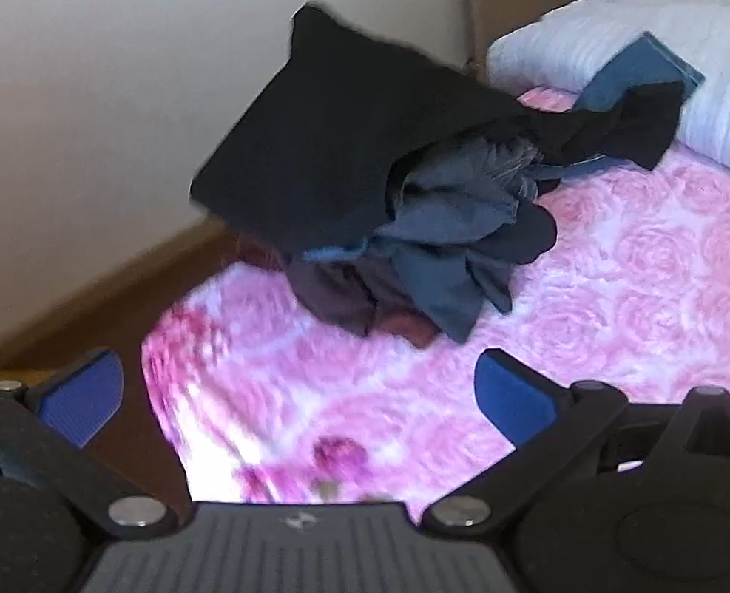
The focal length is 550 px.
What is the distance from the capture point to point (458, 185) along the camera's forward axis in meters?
0.534

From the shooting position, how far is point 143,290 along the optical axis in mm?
1654

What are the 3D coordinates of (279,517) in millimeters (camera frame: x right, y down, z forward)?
(-10, 28, 64)

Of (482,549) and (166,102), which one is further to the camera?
(166,102)

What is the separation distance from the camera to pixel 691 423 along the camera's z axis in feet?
0.277

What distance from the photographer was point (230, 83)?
5.259ft

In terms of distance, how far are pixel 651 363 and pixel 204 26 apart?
1481 mm

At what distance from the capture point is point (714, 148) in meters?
0.749

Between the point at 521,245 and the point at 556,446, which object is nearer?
the point at 556,446

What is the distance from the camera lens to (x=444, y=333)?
2.010 ft

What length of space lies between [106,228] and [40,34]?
2.039 ft

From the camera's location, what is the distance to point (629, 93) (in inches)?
29.41

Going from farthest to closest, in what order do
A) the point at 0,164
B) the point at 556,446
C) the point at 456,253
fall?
the point at 0,164 → the point at 456,253 → the point at 556,446

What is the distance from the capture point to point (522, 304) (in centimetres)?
62.9

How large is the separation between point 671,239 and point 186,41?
4.527ft

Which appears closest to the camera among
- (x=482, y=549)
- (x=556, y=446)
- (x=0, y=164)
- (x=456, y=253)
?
(x=482, y=549)

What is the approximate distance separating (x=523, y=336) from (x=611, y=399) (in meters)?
0.517

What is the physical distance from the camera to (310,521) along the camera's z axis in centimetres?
6.4

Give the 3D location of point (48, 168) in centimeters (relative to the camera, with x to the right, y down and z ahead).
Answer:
(-85.9, -33.5, 129.1)

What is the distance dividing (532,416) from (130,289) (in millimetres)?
1729

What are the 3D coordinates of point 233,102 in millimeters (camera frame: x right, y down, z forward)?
(-416, -617, 1643)

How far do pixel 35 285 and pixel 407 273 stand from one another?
1.317m

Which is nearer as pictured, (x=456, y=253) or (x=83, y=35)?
(x=456, y=253)
